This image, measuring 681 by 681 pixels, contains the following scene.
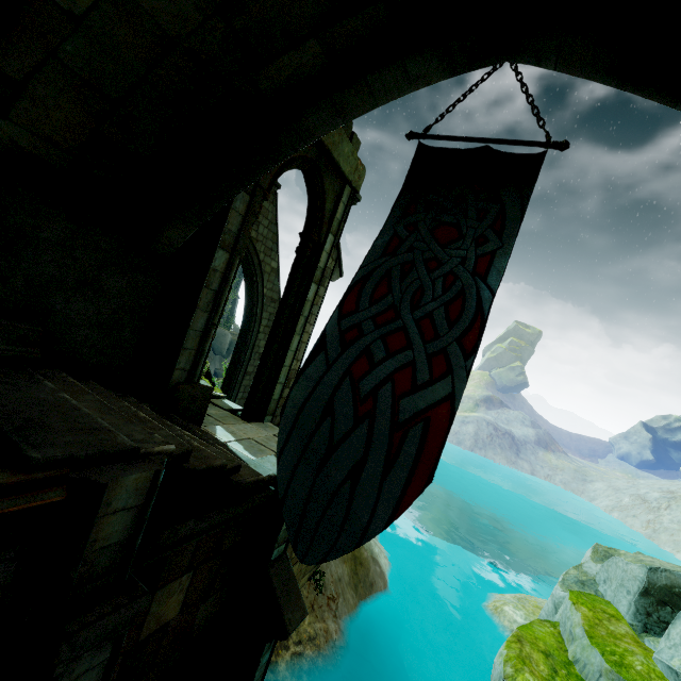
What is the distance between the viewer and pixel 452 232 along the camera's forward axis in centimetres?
418

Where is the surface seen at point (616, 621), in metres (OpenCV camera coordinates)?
(7.07, 7.21, 8.72)

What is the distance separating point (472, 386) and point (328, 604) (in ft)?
209

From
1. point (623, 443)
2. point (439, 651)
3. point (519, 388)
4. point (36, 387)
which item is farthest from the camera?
point (519, 388)

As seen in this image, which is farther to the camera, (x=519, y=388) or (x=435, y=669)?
(x=519, y=388)

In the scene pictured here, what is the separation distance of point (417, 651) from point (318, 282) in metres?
11.9

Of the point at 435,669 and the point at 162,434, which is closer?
the point at 162,434

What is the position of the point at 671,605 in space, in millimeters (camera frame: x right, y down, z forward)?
(8692, 6962, 8930)

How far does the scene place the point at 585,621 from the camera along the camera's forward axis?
28.2ft

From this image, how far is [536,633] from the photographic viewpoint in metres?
8.74

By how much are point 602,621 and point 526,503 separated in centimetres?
3282

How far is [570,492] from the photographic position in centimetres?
4116

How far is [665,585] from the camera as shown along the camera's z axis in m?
9.10

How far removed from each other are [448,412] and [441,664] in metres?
12.1

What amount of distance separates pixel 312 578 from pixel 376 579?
10.3 ft

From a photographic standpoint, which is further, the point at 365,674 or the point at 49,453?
the point at 365,674

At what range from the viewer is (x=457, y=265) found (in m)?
3.94

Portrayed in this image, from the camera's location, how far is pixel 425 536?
17.9 metres

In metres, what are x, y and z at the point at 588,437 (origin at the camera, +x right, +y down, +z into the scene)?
(48.93, 19.18, 67.06)

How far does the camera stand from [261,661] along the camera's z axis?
578 centimetres

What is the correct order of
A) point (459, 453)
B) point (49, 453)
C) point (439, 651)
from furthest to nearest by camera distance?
point (459, 453) > point (439, 651) > point (49, 453)

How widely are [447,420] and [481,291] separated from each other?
1501mm

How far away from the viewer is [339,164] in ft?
28.7
